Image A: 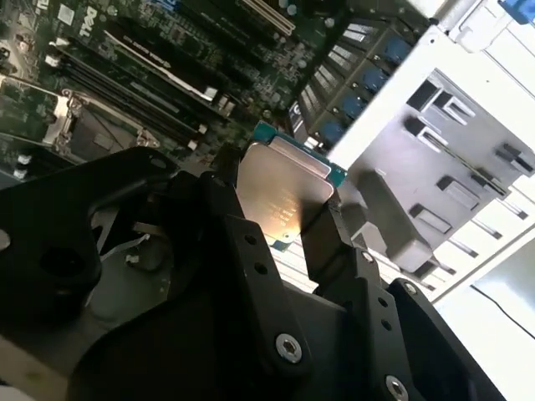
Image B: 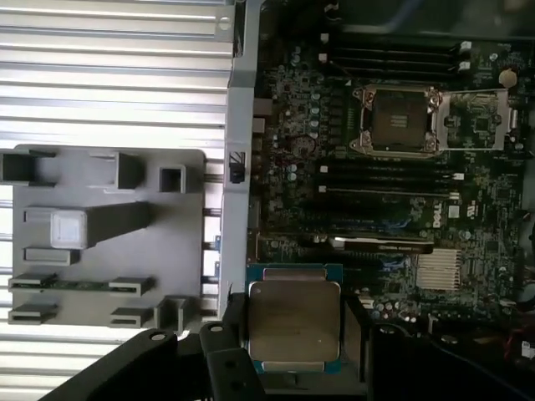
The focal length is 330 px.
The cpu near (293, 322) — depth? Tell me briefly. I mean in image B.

Somewhere near 155 mm.

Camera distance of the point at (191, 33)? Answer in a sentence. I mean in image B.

That's 372 mm.

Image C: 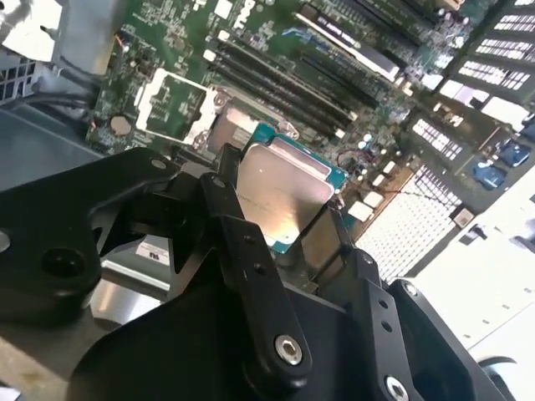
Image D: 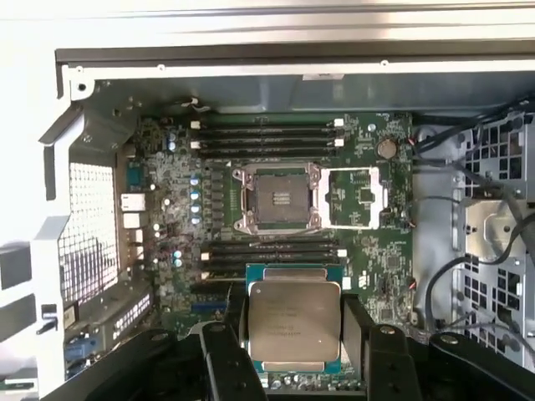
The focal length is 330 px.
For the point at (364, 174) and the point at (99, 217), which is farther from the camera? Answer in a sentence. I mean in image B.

The point at (364, 174) lies farther out.

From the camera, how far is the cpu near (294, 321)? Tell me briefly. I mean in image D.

154 mm, roughly.

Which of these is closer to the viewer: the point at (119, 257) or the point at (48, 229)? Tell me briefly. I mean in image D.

The point at (48, 229).

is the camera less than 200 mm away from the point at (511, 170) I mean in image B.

No.

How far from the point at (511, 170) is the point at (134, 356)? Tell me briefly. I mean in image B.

416 mm

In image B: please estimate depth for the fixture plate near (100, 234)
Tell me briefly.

263 mm, roughly.

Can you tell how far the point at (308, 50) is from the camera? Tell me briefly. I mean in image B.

About 351 mm.

